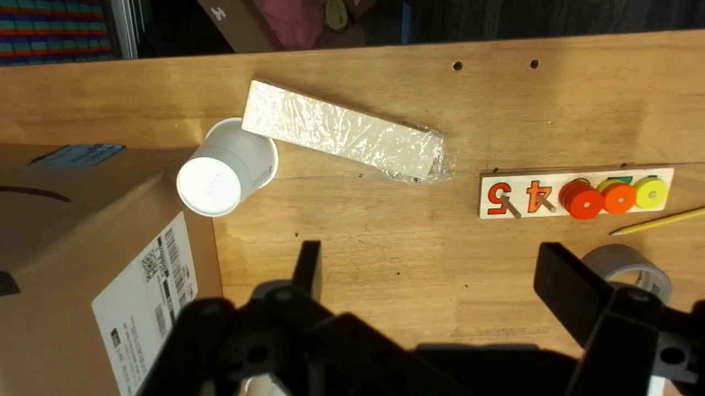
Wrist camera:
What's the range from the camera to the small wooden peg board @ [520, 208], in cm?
approximately 49.0 cm
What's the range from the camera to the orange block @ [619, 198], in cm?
approximately 46.3 cm
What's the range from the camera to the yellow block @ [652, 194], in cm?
approximately 47.4 cm
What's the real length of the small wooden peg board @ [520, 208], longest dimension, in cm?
approximately 21.8 cm
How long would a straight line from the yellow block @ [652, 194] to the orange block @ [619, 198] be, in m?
approximately 0.047 m
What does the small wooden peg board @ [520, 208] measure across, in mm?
approximately 56 mm
